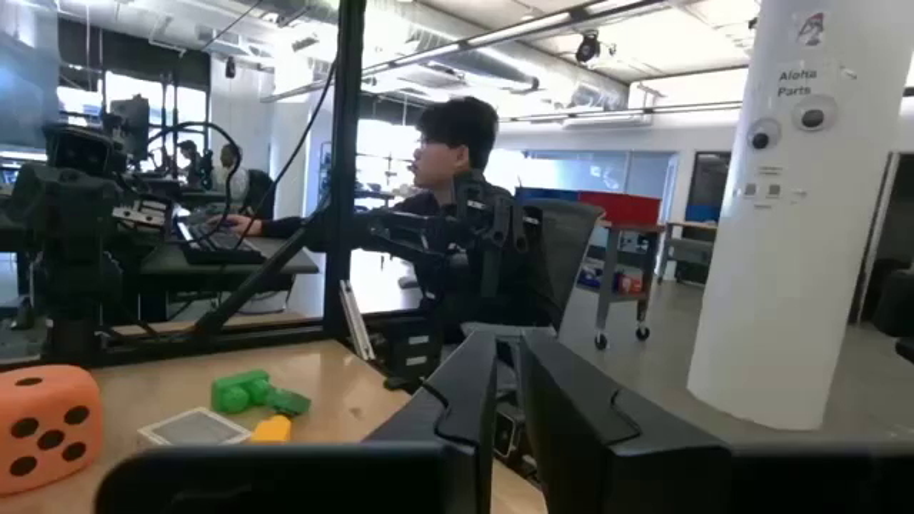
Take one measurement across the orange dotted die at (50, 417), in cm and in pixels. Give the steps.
Actual size ≈ 9.8 cm
Endpoints: (50, 366), (50, 481)
Size in pixels = 481 - 366 = 115 px
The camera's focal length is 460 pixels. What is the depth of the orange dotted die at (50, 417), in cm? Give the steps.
Distance = focal length × actual size / size in pixels = 460 × 9.8 / 115 = 39.2 cm
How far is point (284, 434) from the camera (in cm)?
44.7
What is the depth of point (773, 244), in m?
1.346
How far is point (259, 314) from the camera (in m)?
0.825
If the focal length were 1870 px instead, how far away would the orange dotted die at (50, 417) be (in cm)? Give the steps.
Distance = focal length × actual size / size in pixels = 1870 × 9.8 / 115 = 159.4 cm
